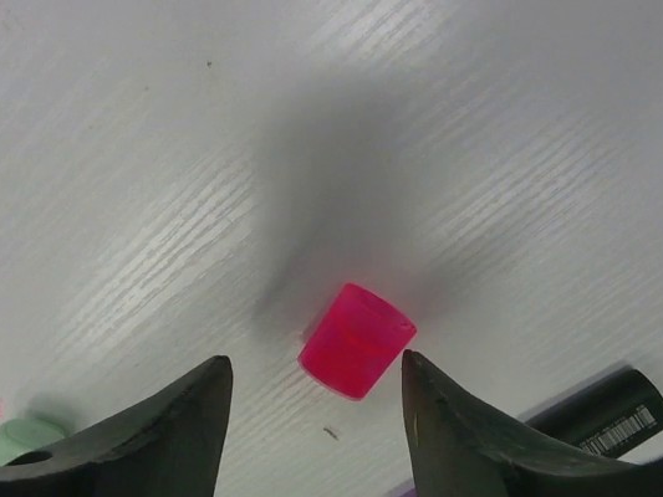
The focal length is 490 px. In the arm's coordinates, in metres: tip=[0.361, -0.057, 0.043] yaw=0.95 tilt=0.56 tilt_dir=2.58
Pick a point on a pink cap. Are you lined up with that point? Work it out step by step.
Pink cap: at (356, 341)
Going straight down, the gripper lands at: (317, 354)
Gap right in the picture ≈ 0.012 m
Gap up in the picture ≈ 0.005 m
Picture right, in the arm's axes = (cos(yaw), sin(yaw)) = (cos(0.95), sin(0.95)) = (0.582, 0.813)
Picture up, in the arm's axes = (-sin(yaw), cos(yaw)) = (-0.813, 0.582)
Move = gap right × picture right + gap up × picture up = 0.012 × (0.582, 0.813) + 0.005 × (-0.813, 0.582) = (0.003, 0.013) m
Target = tip + move = (0.361, -0.057) + (0.003, 0.013) = (0.364, -0.044) m
Distance to move = √(0.003² + 0.013²) = 0.013 m
Lined up (within 0.02 m)? 0.013 < 0.02, so yes
